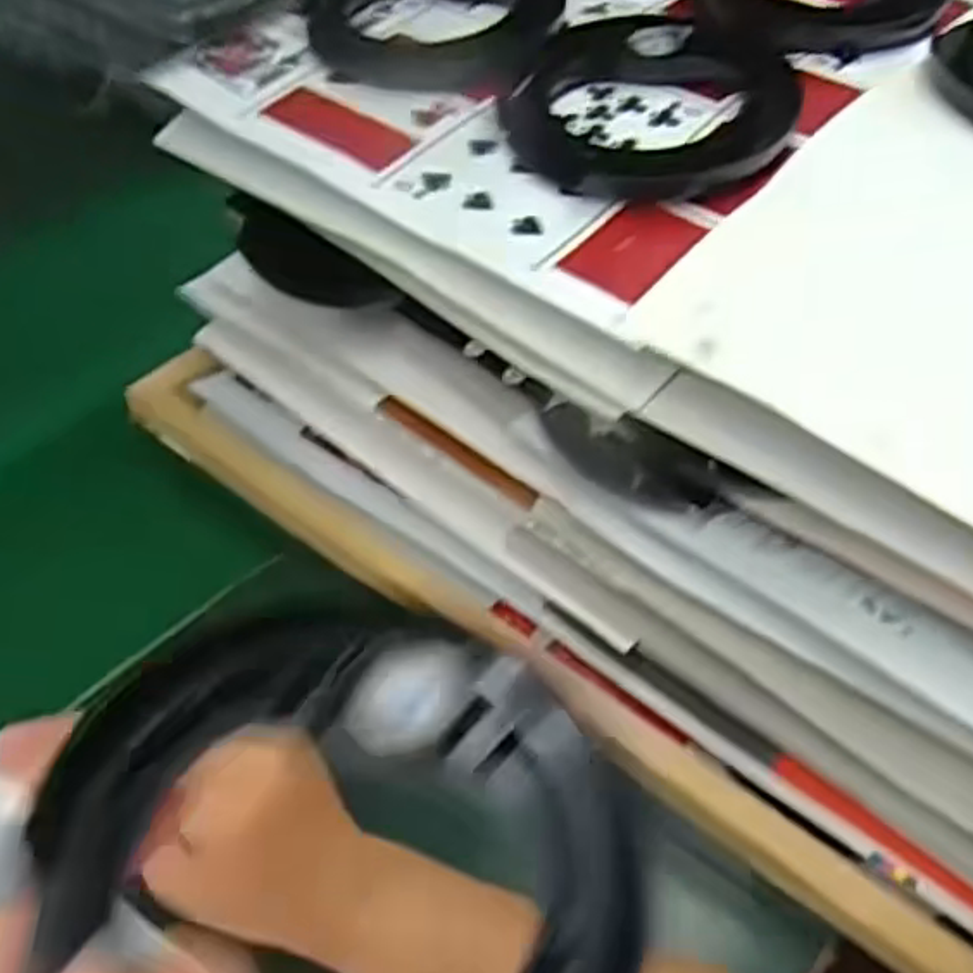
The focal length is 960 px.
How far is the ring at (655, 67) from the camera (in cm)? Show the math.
Edge pixels: (497, 109), (801, 109)
Physical span ≈ 13.8 cm
Span in pixels = 801 − 497 = 304 px
Distance = focal length × physical span / span in pixels = 960 × 13.8 / 304 = 43.6 cm
